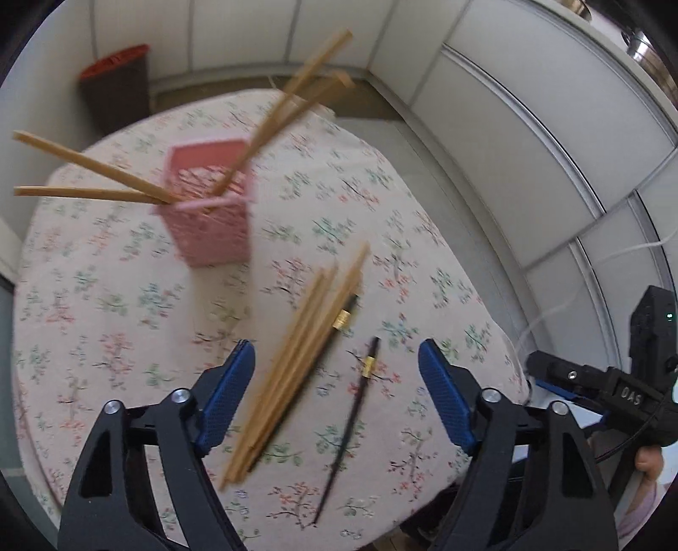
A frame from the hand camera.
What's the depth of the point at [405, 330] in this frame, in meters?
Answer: It's about 0.265 meters away.
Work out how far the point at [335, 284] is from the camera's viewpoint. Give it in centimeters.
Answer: Around 26.6 centimeters.
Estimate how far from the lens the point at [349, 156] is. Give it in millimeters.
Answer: Looks like 358 millimeters.
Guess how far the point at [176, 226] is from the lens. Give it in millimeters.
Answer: It's roughly 168 millimeters from the lens.
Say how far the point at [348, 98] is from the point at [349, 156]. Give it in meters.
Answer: They're about 0.811 meters apart.
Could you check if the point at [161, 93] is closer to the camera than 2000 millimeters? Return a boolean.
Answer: true
